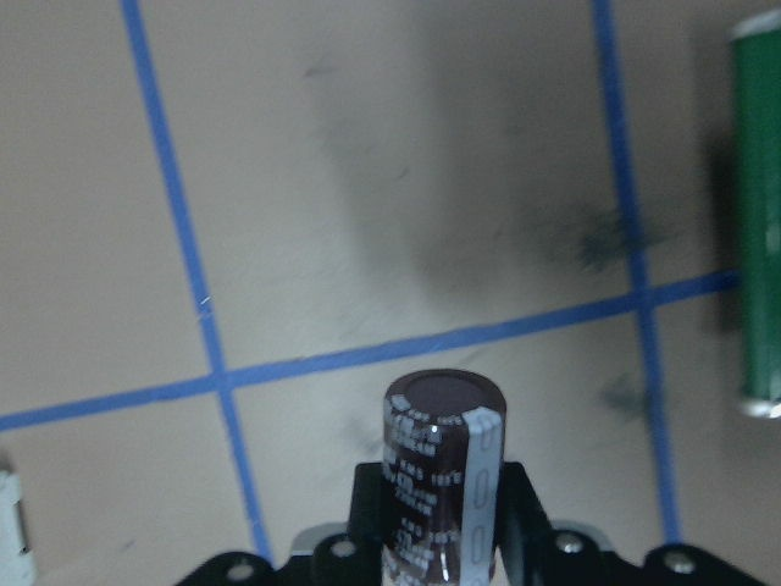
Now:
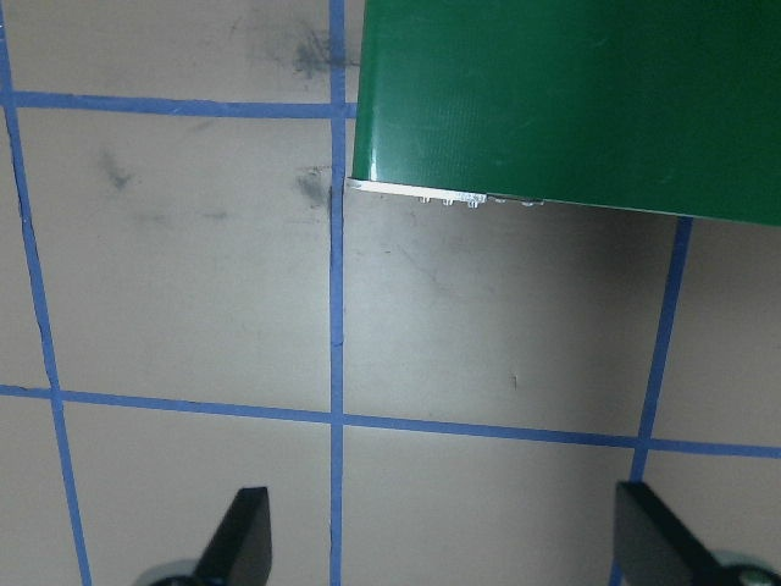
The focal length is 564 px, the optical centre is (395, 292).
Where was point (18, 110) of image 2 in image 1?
[236, 391]
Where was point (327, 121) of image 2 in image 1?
[630, 314]
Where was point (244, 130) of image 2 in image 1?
[526, 349]
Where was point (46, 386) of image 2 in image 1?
out of view
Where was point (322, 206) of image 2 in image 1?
[638, 417]
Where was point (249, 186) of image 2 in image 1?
[542, 414]
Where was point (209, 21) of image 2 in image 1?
[464, 235]
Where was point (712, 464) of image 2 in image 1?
out of view
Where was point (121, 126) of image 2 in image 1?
[368, 381]
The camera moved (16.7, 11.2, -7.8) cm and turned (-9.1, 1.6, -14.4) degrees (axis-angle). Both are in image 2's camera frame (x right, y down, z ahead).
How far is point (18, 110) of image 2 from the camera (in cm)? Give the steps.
In image 1: (236, 391)
Lens distortion: small
Corrected for the turn = (236, 391) rotated by (9.1, -1.6, 14.4) degrees = (212, 257)
Disparity in x = 212 − 18 = 194 px
Pixels from centre = 212 − 395 = -183 px
Depth = (focal length × move right − pixels from centre × move ahead) / disparity = (564 × 16.7 − (-183) × (-7.8)) / 194 = (9418.8 − 1427.4) / 194 = 7991.4 / 194 = 41.2 cm
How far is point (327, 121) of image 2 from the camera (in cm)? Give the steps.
In image 1: (630, 314)
Lens distortion: small
Corrected for the turn = (630, 314) rotated by (9.1, -1.6, 14.4) degrees = (610, 281)
Disparity in x = 610 − 327 = 283 px
Pixels from centre = 610 − 395 = 215 px
Depth = (focal length × move right − pixels from centre × move ahead) / disparity = (564 × 16.7 − 215 × (-7.8)) / 283 = (9418.8 − (-1677)) / 283 = 11095.8 / 283 = 39.2 cm
